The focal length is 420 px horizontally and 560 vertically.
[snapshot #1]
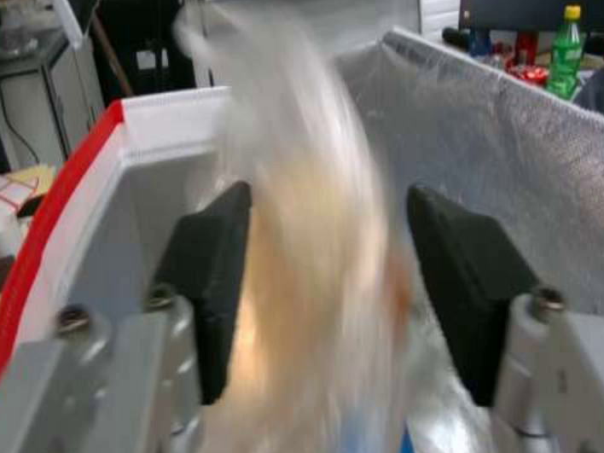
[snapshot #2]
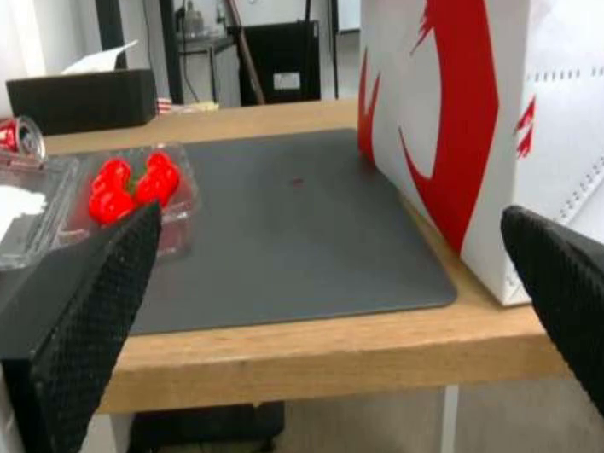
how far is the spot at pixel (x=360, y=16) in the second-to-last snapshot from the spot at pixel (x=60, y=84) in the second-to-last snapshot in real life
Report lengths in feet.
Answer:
The distance is about 5.9 ft.
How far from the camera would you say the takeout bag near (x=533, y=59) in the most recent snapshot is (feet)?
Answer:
Depth: 0.6 ft.
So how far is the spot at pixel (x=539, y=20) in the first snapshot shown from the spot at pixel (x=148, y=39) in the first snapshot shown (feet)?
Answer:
Roughly 6.8 ft.
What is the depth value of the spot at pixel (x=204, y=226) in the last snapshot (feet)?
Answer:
Somewhere near 1.2 ft.
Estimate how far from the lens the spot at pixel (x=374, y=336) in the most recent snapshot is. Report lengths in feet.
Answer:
Close to 0.7 ft.
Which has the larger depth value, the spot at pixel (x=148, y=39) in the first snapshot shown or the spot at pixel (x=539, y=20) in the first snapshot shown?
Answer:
Looks like the spot at pixel (x=148, y=39) in the first snapshot shown.
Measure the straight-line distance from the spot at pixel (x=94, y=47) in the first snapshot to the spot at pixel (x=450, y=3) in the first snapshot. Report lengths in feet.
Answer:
They're about 6.2 ft apart.
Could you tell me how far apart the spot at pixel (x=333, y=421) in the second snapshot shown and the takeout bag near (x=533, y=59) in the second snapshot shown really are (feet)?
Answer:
Best guess: 3.9 ft.
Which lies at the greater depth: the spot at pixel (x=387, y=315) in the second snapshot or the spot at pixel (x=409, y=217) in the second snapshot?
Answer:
The spot at pixel (x=409, y=217) in the second snapshot is more distant.
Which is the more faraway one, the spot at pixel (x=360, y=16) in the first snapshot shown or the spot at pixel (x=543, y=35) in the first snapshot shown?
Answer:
The spot at pixel (x=360, y=16) in the first snapshot shown, by depth.
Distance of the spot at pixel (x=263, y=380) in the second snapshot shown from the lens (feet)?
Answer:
That's 0.7 ft.
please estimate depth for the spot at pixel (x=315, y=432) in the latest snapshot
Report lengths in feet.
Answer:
Estimated at 4.1 ft.
